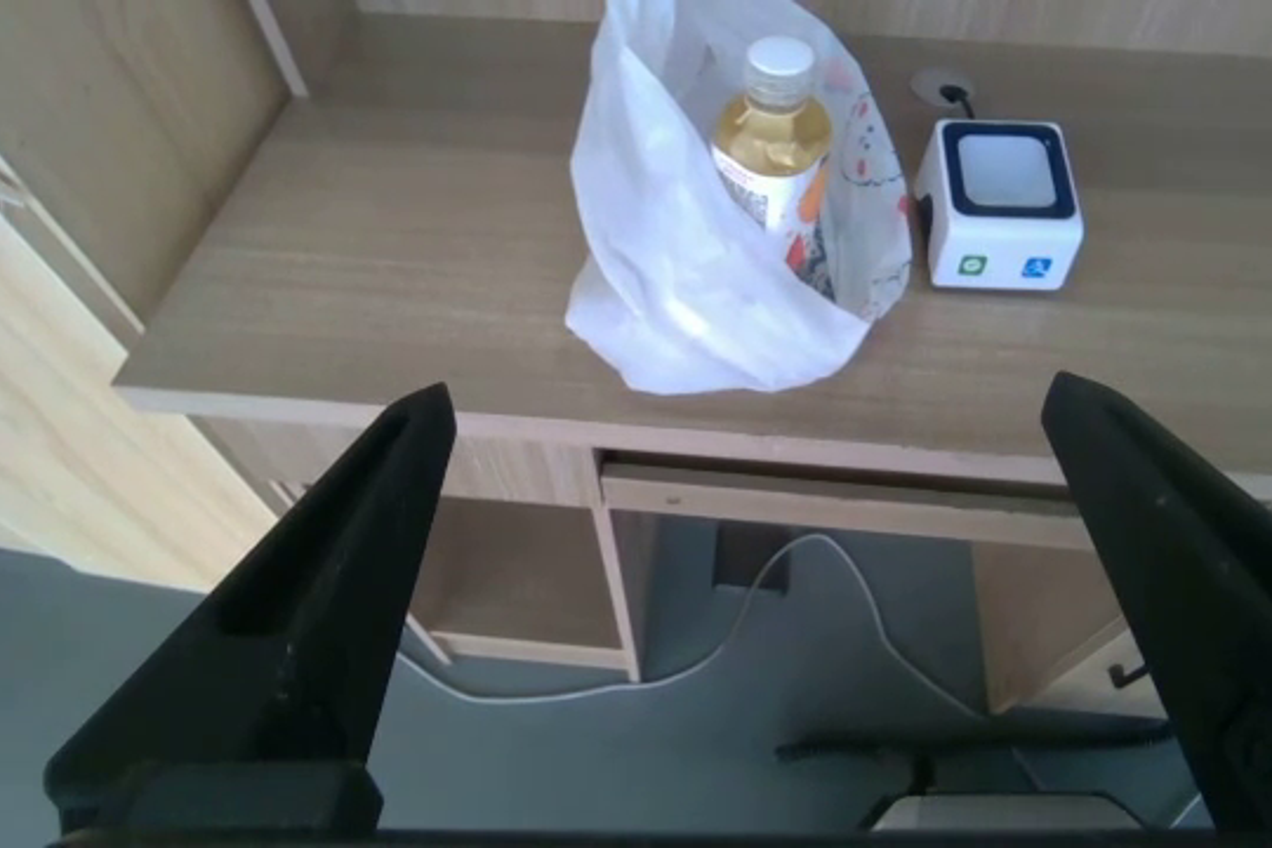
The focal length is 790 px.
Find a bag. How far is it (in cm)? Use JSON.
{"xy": [698, 314], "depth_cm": 45.7}
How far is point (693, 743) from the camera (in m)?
1.045
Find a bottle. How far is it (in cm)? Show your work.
Pixel: (771, 144)
Edge pixels: (717, 168), (825, 166)
Size in the image = sqrt((825 - 717)^2 + (168 - 166)^2) = 108 px
Actual size: about 6.1 cm
Distance from the camera = focal length * actual size / size in the image = 790 * 6.1 / 108 = 44.6 cm
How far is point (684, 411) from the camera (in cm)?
49.0
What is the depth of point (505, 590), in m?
1.034
